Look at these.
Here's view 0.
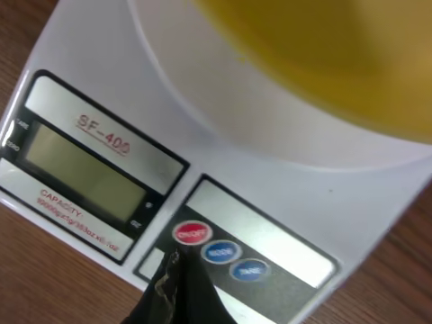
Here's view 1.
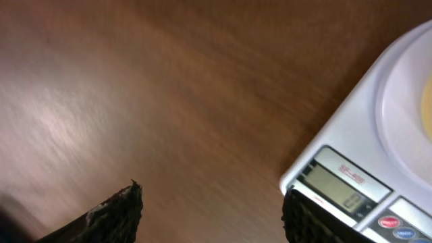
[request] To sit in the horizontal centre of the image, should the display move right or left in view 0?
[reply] Right.
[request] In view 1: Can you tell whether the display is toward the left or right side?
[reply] Right.
